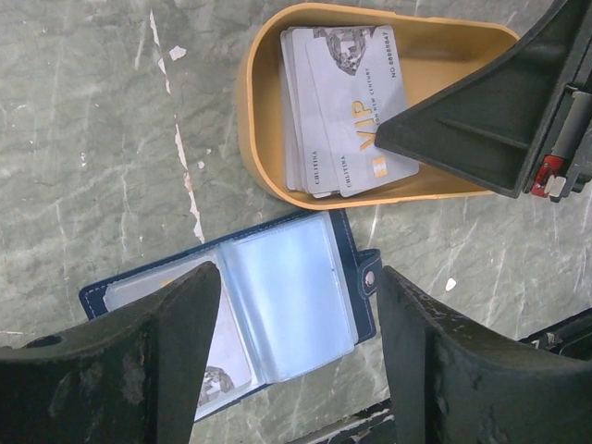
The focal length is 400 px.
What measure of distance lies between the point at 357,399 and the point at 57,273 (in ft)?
0.691

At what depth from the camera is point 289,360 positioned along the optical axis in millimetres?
250

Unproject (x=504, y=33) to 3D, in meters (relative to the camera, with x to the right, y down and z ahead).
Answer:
(0.127, -0.114, 0.236)

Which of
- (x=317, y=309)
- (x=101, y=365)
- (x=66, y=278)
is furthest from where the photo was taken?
(x=317, y=309)

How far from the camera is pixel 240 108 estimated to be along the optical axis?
20.8cm

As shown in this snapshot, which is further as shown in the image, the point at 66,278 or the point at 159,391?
the point at 66,278

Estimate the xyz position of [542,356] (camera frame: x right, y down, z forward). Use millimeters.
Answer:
(43, 24, 67)

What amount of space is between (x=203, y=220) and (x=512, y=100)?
0.560ft

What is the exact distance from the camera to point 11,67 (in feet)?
0.635

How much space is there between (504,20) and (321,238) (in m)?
0.214

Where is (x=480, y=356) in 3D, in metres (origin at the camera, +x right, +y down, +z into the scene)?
(0.032, 0.023, 0.066)

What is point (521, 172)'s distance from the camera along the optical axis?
17.7 centimetres

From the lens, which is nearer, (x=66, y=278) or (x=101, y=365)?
(x=101, y=365)

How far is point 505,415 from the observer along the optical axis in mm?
52

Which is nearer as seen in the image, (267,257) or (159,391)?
(159,391)

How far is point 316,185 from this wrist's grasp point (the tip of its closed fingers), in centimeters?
8.0

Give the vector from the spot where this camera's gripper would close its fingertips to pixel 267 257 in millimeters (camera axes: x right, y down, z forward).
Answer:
(-17, 3, 87)

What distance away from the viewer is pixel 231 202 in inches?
9.33

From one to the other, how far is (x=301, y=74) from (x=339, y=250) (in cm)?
11.0

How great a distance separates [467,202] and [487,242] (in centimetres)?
4.0

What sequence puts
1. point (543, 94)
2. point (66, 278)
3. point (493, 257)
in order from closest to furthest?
1. point (543, 94)
2. point (66, 278)
3. point (493, 257)

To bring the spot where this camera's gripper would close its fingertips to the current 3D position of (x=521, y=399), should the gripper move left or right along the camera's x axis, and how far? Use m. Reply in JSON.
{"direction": "right", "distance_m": 0.027}

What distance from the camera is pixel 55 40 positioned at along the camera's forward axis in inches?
7.79

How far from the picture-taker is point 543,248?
0.330 meters

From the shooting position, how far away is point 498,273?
31.6 centimetres

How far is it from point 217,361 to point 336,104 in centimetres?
16.2

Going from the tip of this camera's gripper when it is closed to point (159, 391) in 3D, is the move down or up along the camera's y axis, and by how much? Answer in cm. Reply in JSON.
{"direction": "down", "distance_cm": 2.1}
